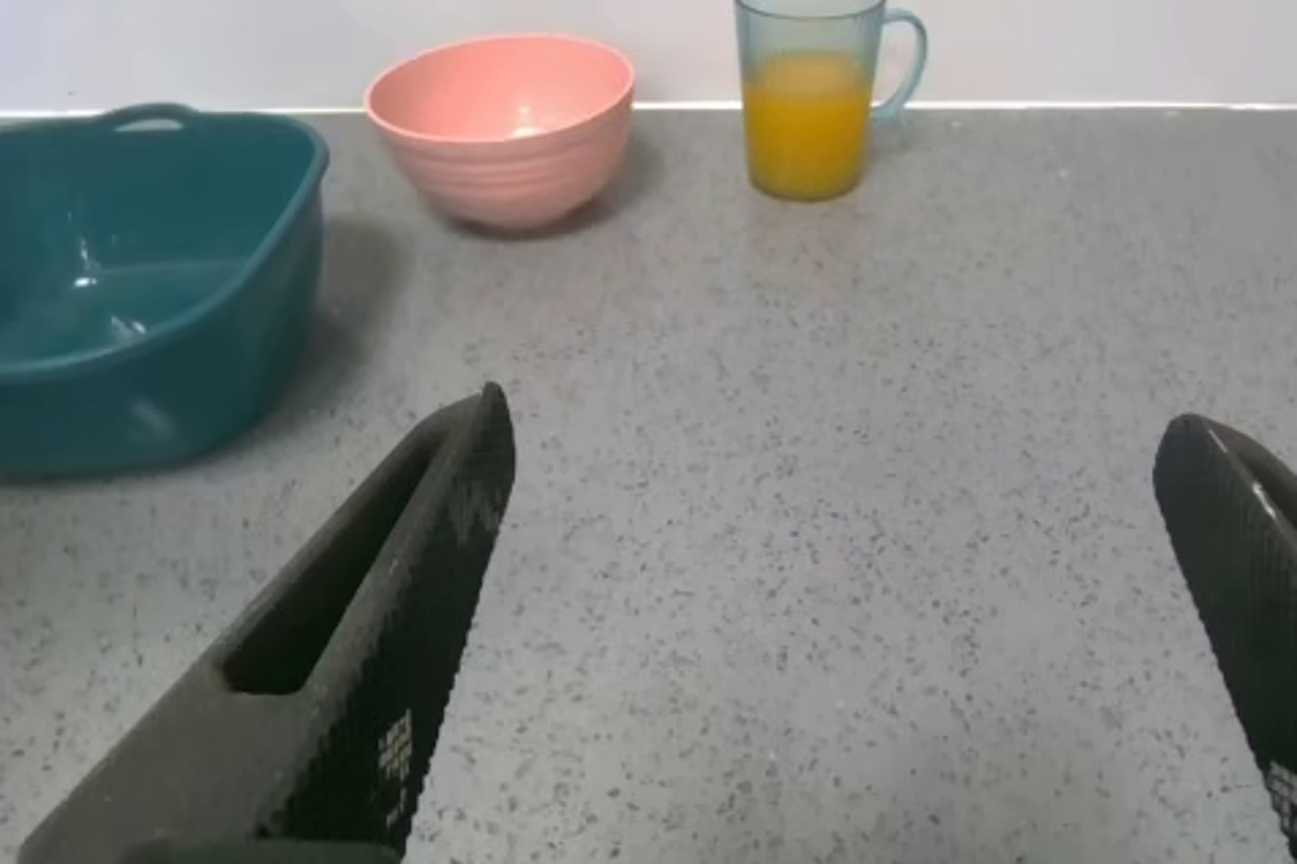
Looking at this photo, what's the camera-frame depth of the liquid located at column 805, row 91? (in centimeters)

48.7 cm.

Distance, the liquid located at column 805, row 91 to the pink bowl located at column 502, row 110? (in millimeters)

194 mm.

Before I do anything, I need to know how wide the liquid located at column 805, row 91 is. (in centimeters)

7.0 cm.

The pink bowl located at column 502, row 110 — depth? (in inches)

21.5 in.

